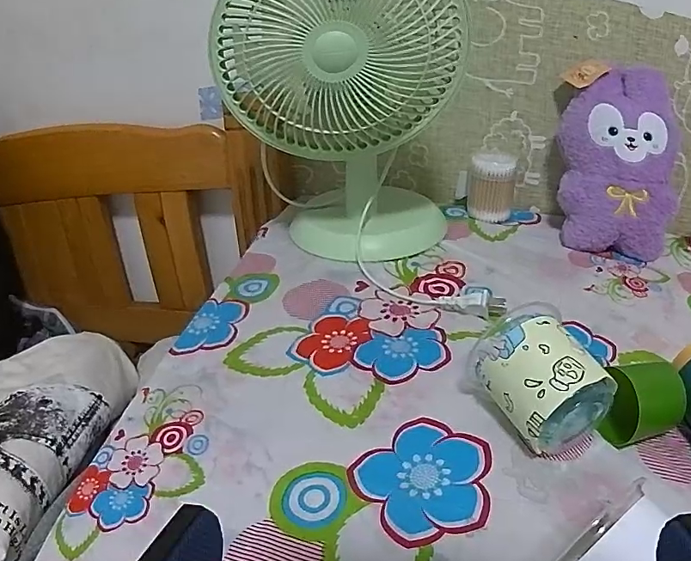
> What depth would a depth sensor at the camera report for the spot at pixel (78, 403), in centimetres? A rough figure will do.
53 cm
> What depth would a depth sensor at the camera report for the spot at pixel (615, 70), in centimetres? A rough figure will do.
52 cm
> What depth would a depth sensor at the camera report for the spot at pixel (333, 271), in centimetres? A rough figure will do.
52 cm
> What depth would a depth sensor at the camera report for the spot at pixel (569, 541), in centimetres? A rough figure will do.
25 cm
